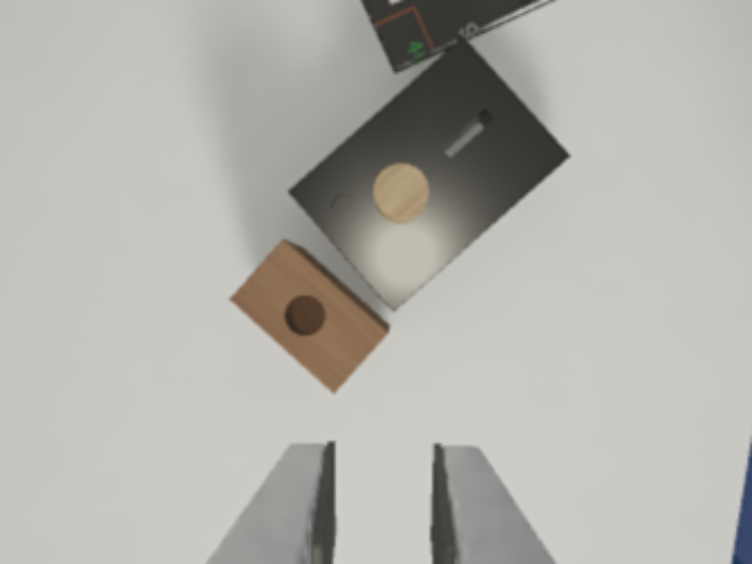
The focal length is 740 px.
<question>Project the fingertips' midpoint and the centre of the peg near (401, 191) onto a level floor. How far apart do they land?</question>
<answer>around 69 mm</answer>
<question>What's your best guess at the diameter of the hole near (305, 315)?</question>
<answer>around 18 mm</answer>
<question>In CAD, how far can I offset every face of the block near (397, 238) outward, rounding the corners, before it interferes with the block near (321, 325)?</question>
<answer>around 7 mm</answer>
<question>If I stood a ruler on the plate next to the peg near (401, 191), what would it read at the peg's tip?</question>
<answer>around 27 mm</answer>
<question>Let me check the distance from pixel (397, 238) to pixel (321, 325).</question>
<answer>around 57 mm</answer>
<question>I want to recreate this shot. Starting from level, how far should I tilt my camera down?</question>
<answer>around 88°</answer>
